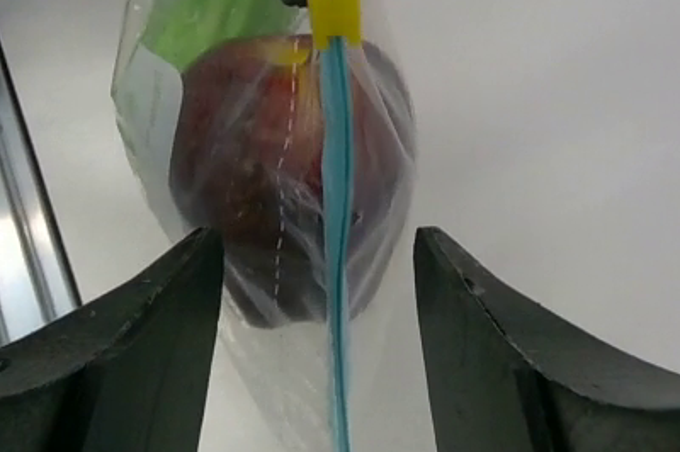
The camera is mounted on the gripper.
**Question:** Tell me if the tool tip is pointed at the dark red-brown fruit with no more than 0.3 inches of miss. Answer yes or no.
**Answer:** no

